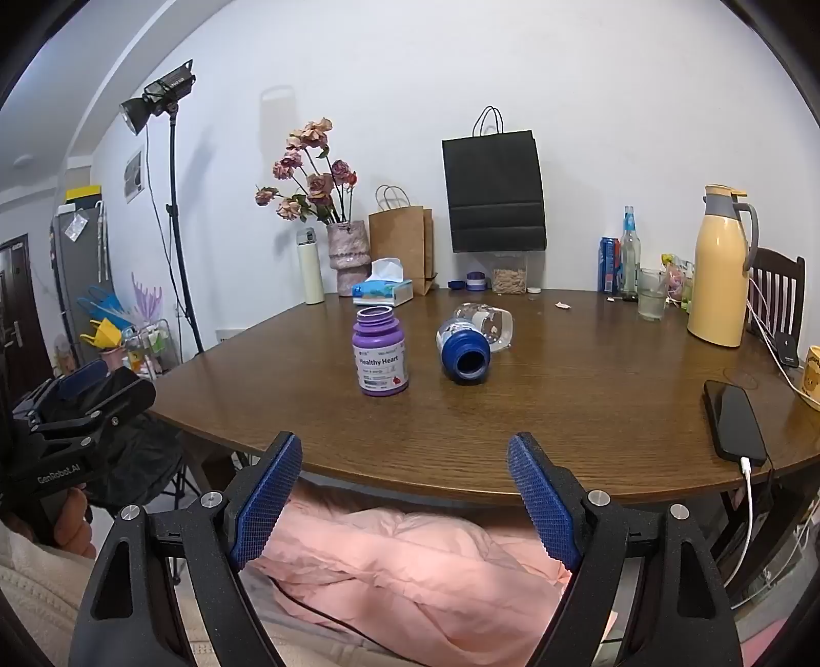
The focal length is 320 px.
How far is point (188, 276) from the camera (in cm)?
140.4
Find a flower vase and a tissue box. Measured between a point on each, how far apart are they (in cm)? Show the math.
Flower vase: pixel (348, 246), depth: about 92.9 cm
Tissue box: pixel (371, 293), depth: about 81.2 cm
Gap in the image plane: about 19.3 cm
Depth gap = 92.9 - 81.2 = 11.7 cm
Straight-line distance = sqrt(gap in the image plane^2 + depth gap^2) = sqrt(19.3^2 + 11.7^2) = 22.6 cm
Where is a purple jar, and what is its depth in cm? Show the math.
Position in the image: (377, 330)
Edges: (354, 353), (403, 348)
Size in the image = sqrt((403 - 354)^2 + (353 - 348)^2) = 49 px
Actual size: about 5.9 cm
Depth = focal length * actual size / size in the image = 320 * 5.9 / 49 = 38.5 cm
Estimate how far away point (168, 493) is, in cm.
95.4
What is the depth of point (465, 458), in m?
0.27
